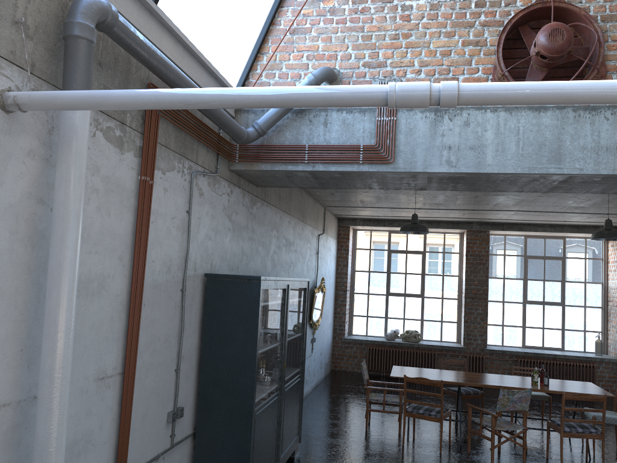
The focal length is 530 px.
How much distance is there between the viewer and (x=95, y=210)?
343cm

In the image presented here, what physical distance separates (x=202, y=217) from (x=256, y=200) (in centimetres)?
176

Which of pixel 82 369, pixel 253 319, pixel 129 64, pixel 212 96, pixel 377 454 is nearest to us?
pixel 212 96

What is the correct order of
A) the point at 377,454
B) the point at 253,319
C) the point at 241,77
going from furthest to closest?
the point at 377,454 > the point at 241,77 > the point at 253,319

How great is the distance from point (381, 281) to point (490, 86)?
488 inches

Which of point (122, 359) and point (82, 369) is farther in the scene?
point (122, 359)

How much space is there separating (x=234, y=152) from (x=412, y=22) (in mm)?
2334

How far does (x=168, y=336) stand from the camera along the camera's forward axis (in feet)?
14.8

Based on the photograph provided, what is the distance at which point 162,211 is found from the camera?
14.2 feet

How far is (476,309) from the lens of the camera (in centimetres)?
1308

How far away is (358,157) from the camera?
548cm

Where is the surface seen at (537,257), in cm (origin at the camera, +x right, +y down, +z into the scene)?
(583, 67, 1363)

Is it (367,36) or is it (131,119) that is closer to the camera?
(131,119)

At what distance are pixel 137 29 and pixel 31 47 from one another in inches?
44.3

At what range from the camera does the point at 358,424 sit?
859 centimetres

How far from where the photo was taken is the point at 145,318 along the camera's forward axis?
162 inches

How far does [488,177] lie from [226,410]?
136 inches

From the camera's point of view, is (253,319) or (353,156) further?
(353,156)

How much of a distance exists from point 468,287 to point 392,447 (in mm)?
6527

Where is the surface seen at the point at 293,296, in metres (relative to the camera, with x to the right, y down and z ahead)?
(-0.18, 0.80, 6.58)

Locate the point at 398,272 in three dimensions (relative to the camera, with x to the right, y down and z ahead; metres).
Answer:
(2.41, 1.09, 14.30)

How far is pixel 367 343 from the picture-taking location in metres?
13.5

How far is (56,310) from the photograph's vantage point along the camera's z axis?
107 inches
